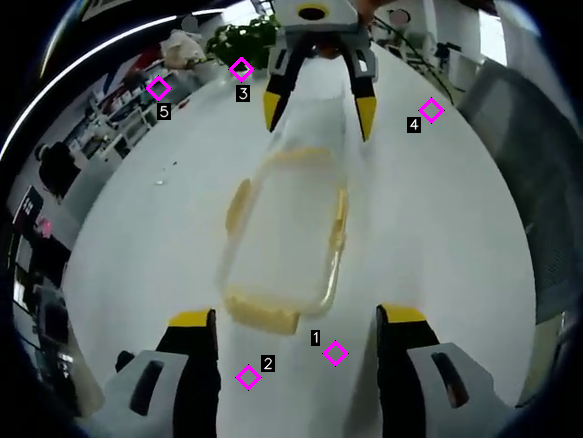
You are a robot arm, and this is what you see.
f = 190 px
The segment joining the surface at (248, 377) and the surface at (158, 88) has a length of 349.2 centimeters.
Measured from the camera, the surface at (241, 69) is 59.4 centimeters away.
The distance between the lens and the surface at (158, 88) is 188.9 centimeters.
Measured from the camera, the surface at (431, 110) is 26.5 centimeters away.
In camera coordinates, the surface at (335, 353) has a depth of 11.7 centimeters.
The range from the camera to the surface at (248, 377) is 11.5 centimeters.
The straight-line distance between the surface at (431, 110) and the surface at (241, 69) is 71.4 centimeters.
